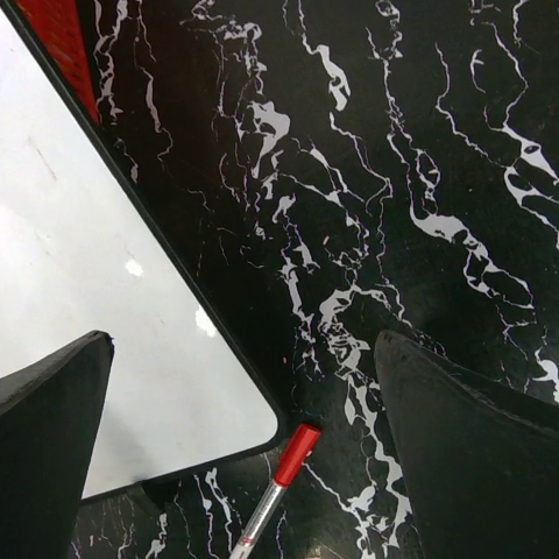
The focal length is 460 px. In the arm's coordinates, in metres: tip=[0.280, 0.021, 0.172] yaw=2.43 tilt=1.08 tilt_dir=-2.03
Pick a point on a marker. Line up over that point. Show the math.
Marker: at (306, 436)
Spot straight below the gripper: (355, 348)
Offset right in the image ≈ -0.031 m
Offset up in the image ≈ -0.054 m
Image right, in the arm's axes = (cos(yaw), sin(yaw)) = (cos(2.43), sin(2.43)) = (-0.757, 0.653)
Image up, in the arm's axes = (-sin(yaw), cos(yaw)) = (-0.653, -0.757)
Move = offset right * image right + offset up * image up = -0.031 * (-0.757, 0.653) + (-0.054) * (-0.653, -0.757) = (0.059, 0.021) m
Goal = tip + move = (0.280, 0.021) + (0.059, 0.021) = (0.339, 0.042) m
Length of the move = sqrt(0.059^2 + 0.021^2) = 0.063 m
Lined up already (within 0.02 m)? 0.063 >= 0.02, so no
